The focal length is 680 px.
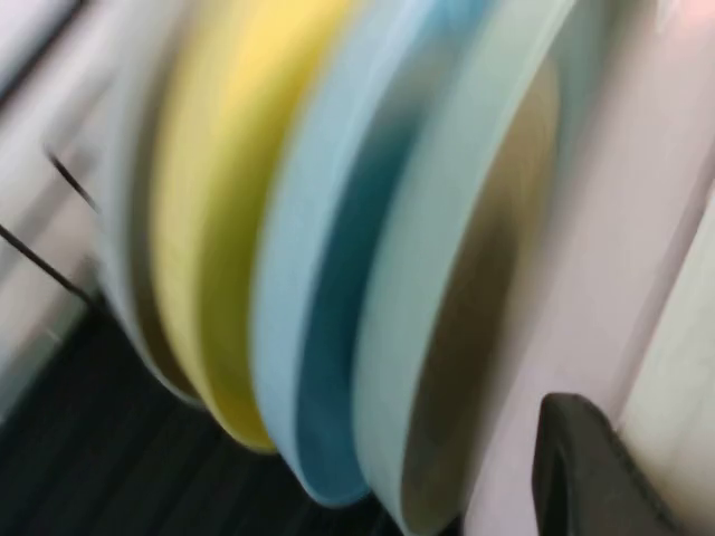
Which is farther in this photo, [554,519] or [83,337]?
[83,337]

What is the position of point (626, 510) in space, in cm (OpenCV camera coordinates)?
(3.0, 2.7, 7.8)

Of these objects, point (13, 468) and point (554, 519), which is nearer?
point (554, 519)

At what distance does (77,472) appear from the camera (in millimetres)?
339

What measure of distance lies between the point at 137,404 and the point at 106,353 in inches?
1.53

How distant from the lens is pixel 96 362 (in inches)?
14.57

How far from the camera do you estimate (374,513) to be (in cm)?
30.6

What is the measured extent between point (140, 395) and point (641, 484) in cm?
31.1

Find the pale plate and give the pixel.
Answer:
[680,357]

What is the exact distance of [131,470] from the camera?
0.335 metres

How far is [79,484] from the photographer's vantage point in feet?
1.102

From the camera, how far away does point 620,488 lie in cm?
8.3

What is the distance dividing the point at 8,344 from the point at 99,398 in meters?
0.064

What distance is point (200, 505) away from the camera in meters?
0.321

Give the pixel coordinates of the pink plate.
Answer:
(626, 223)

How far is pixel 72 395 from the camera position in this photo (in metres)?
0.362

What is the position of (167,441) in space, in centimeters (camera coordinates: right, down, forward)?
(-9.6, 8.3, 34.0)

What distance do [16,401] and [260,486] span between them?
0.147 metres
